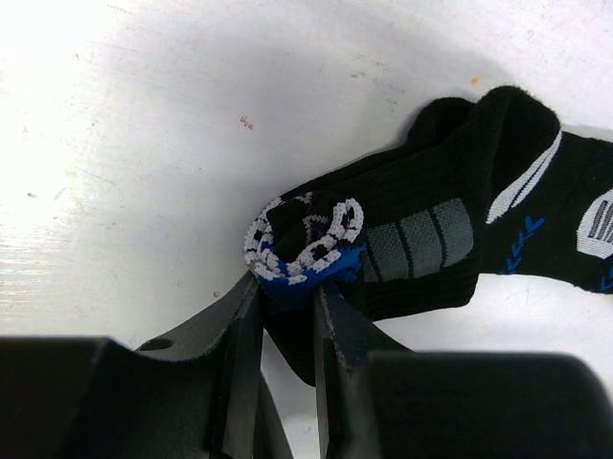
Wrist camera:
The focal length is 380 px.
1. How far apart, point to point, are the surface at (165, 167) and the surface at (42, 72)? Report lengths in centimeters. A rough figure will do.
5cm
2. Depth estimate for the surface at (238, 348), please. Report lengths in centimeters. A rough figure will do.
9cm
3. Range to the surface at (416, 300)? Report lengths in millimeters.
182mm
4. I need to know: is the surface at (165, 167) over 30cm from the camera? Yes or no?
no
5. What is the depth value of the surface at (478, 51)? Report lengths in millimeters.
163mm
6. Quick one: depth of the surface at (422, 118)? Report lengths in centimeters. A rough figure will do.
16cm
